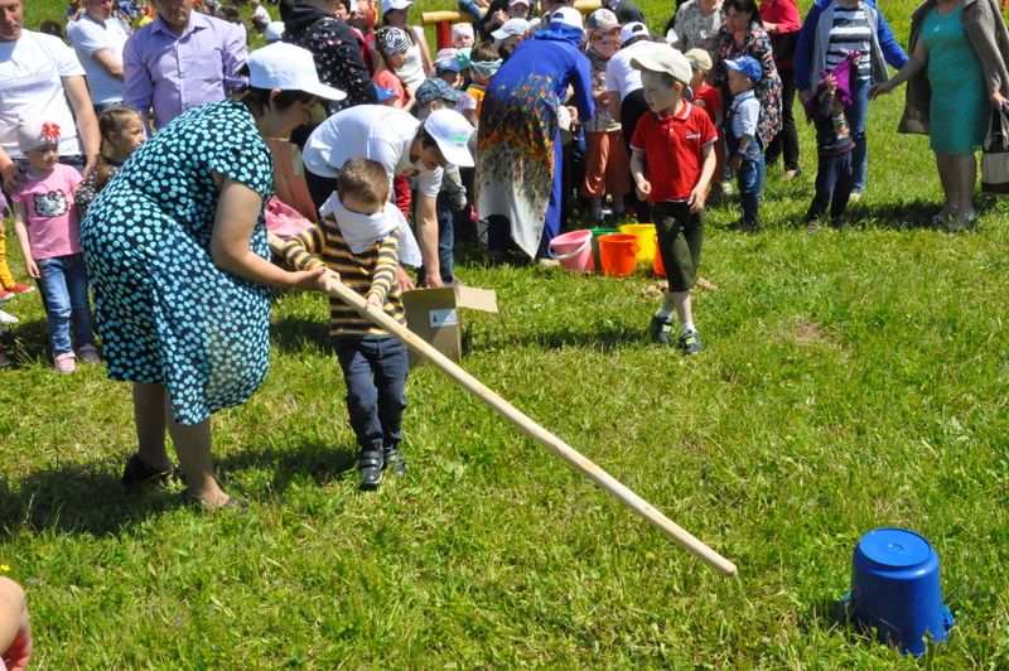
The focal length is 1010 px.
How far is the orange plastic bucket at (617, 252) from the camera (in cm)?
732.4
